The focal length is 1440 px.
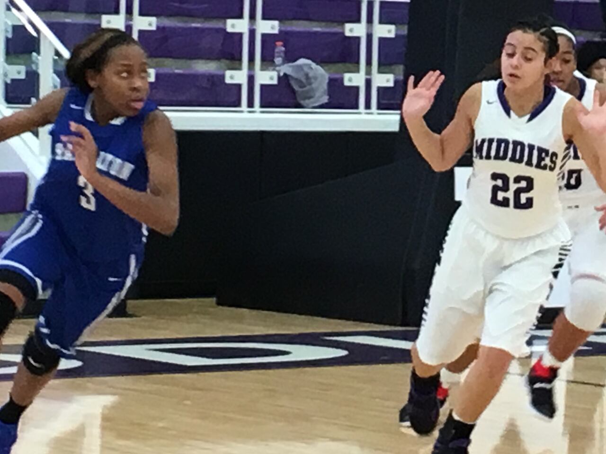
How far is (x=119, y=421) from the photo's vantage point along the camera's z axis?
18.9 feet

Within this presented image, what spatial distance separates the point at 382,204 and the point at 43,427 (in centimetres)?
424

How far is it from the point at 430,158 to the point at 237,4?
594 cm

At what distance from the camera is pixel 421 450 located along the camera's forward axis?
17.8 ft

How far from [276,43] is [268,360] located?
3.78 m

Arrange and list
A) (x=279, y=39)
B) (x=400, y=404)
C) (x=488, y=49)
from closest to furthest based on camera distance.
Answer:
(x=400, y=404)
(x=488, y=49)
(x=279, y=39)

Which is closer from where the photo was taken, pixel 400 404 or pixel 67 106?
pixel 67 106

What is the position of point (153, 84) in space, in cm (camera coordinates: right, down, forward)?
(-107, -101, 1025)

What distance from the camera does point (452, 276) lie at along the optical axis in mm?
5111

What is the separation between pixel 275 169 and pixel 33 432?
18.2 ft

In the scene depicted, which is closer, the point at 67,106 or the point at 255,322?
the point at 67,106

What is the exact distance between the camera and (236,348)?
8.14 m

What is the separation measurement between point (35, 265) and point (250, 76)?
20.5 feet

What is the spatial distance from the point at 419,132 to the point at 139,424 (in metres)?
1.68

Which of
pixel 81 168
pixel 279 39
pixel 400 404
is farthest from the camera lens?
pixel 279 39

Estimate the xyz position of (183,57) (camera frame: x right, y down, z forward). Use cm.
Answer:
(-91, -128, 1094)

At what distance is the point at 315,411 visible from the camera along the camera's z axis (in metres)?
6.18

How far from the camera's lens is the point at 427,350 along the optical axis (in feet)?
17.3

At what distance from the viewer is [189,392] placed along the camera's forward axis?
6.56m

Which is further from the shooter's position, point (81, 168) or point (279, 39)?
point (279, 39)

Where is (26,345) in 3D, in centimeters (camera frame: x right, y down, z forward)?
(-89, 38, 462)

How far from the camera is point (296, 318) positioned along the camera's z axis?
9.77m

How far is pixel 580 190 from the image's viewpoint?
21.1ft
